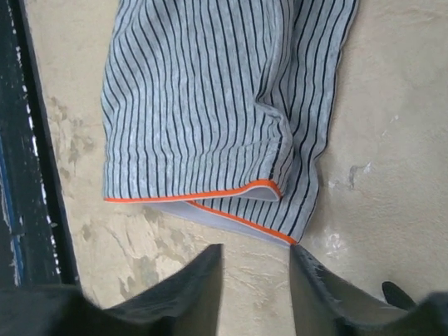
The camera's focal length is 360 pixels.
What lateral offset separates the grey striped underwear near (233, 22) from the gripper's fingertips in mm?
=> 10 millimetres left, more or less.
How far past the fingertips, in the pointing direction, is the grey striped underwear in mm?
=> 119 millimetres in the pointing direction.
